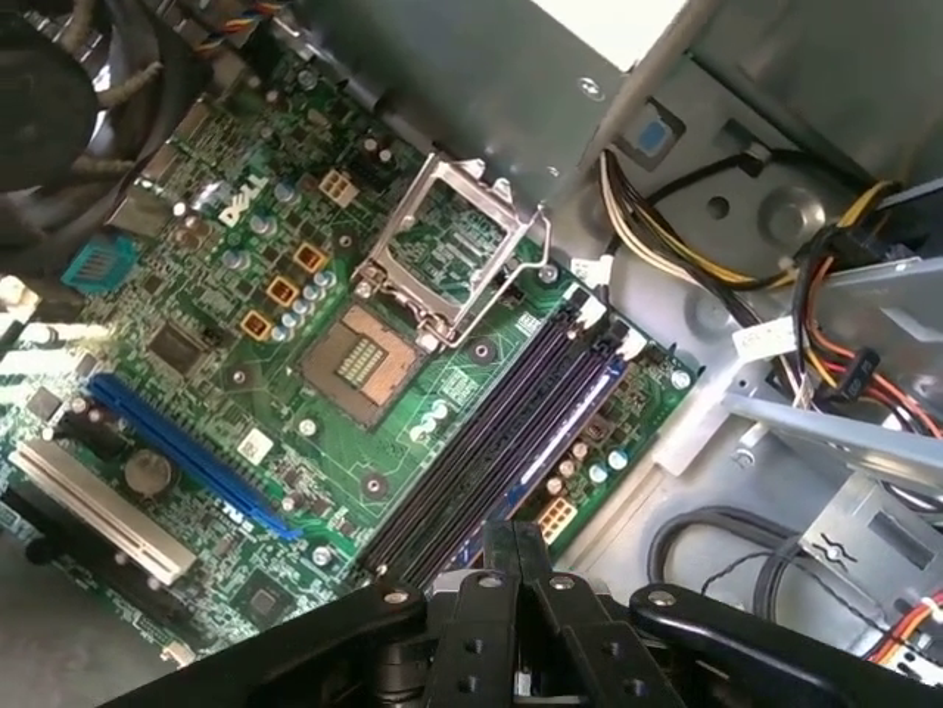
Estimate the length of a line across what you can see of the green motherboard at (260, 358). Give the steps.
Physical size ≈ 24.3 cm
Edge pixels: (89, 587), (416, 153)
Size in pixels = √((416 − 89)² + (587 − 153)²) = 543 px
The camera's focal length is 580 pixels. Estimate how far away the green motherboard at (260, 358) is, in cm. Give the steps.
Depth = focal length × physical size ÷ size in pixels = 580 × 24.3 ÷ 543 = 26.0 cm
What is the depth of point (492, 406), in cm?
24.6
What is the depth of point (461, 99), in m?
0.183
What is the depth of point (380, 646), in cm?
10.2
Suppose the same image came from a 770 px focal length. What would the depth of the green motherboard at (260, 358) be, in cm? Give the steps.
Depth = focal length × physical size ÷ size in pixels = 770 × 24.3 ÷ 543 = 34.5 cm
